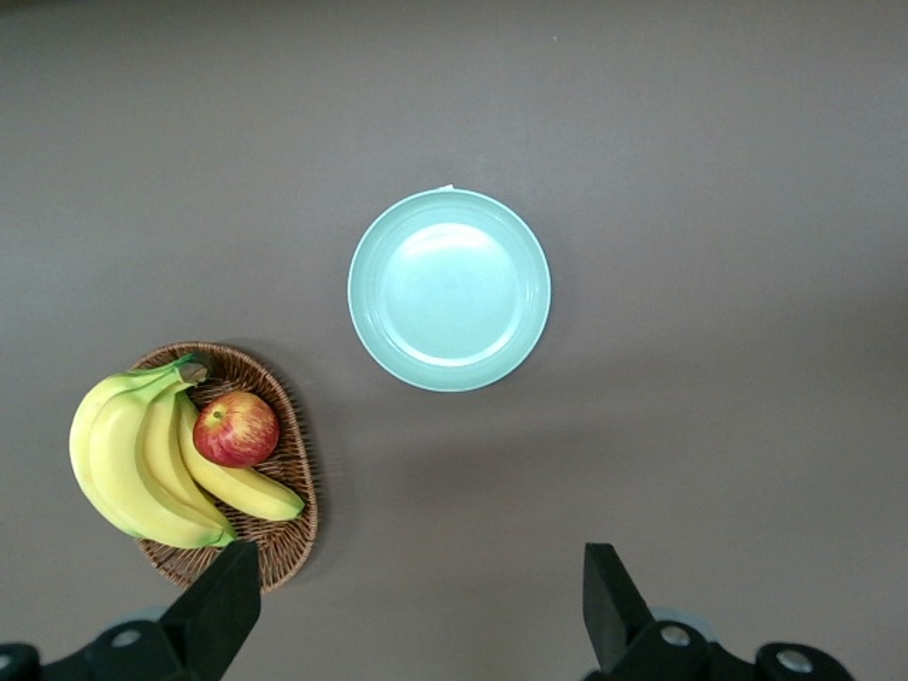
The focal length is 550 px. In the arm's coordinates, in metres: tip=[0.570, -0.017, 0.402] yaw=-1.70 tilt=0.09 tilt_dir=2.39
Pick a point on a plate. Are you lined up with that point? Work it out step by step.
Plate: at (449, 284)
Spot straight below the gripper: (469, 344)
Error right in the picture ≈ -0.020 m
Error up in the picture ≈ 0.060 m
Picture right, in the arm's axes = (cos(yaw), sin(yaw)) = (cos(-1.70), sin(-1.70)) = (-0.129, -0.992)
Picture up, in the arm's axes = (-sin(yaw), cos(yaw)) = (0.992, -0.129)
Move = error right · picture right + error up · picture up = -0.020 · (-0.129, -0.992) + 0.060 · (0.992, -0.129) = (0.062, 0.012) m
Target = tip + move = (0.570, -0.017) + (0.062, 0.012) = (0.632, -0.005) m
Length of the move = √(0.062² + 0.012²) = 0.063 m
Lined up (within 0.02 m)? 0.063 ≥ 0.02, so no
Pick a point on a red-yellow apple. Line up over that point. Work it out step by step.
Red-yellow apple: at (237, 432)
Spot straight below the gripper: (469, 344)
Error right in the picture ≈ -0.219 m
Error up in the picture ≈ -0.073 m
Picture right, in the arm's axes = (cos(yaw), sin(yaw)) = (cos(-1.70), sin(-1.70)) = (-0.129, -0.992)
Picture up, in the arm's axes = (-sin(yaw), cos(yaw)) = (0.992, -0.129)
Move = error right · picture right + error up · picture up = -0.219 · (-0.129, -0.992) + (-0.073) · (0.992, -0.129) = (-0.044, 0.227) m
Target = tip + move = (0.570, -0.017) + (-0.044, 0.227) = (0.526, 0.210) m
Length of the move = √((-0.044)² + 0.227²) = 0.231 m
Lined up before the move (within 0.02 m)? 0.231 ≥ 0.02, so no
